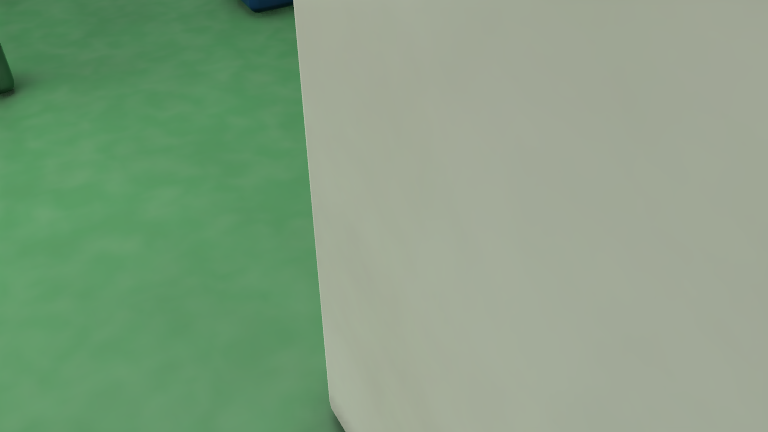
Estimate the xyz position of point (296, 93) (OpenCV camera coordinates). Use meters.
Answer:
(-0.129, -0.180, 1.030)

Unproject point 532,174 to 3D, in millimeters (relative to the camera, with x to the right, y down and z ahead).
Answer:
(49, -14, 230)

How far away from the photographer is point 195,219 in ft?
2.64

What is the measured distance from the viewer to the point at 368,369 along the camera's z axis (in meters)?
0.46

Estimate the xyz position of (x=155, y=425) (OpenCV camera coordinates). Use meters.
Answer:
(-0.193, 0.177, 0.593)

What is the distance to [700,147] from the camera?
6.58 inches

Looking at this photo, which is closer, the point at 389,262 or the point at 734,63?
the point at 734,63

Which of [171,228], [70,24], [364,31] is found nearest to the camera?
[364,31]

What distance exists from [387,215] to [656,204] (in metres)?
0.18

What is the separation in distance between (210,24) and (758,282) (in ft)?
3.86

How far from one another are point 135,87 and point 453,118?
2.929ft

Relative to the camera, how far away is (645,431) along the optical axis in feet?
0.73

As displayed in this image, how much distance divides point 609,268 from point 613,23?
0.07 m

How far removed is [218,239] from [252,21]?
22.93 inches

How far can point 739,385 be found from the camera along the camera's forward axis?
18.1 centimetres

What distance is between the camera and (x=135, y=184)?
0.86 meters

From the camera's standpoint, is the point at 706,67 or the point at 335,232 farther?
the point at 335,232

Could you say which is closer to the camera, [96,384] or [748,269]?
[748,269]

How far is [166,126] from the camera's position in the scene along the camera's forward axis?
0.96m

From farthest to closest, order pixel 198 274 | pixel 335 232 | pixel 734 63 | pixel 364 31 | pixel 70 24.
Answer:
pixel 70 24 → pixel 198 274 → pixel 335 232 → pixel 364 31 → pixel 734 63

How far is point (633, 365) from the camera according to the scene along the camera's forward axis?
0.22 metres

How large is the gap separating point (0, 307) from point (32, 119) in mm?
374

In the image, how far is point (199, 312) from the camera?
69.3 centimetres
